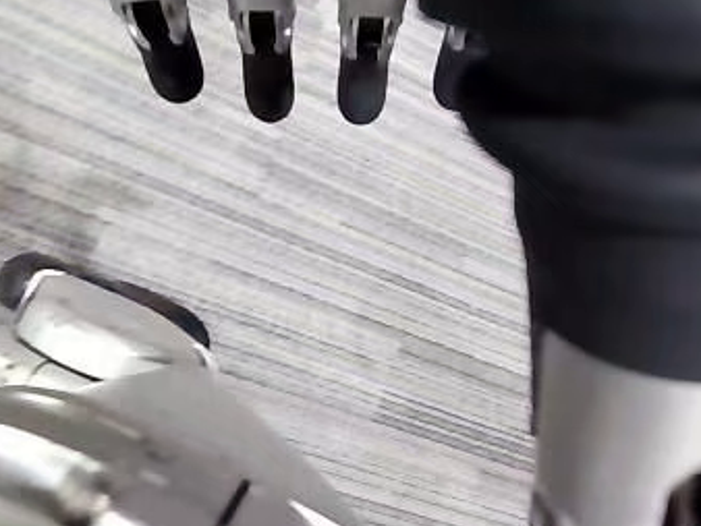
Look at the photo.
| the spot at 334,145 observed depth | 616 mm. |
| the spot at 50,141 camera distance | 524 mm. |
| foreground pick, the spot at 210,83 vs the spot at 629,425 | The spot at 629,425. |
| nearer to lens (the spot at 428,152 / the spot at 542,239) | The spot at 542,239. |
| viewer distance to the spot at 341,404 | 594 mm. |
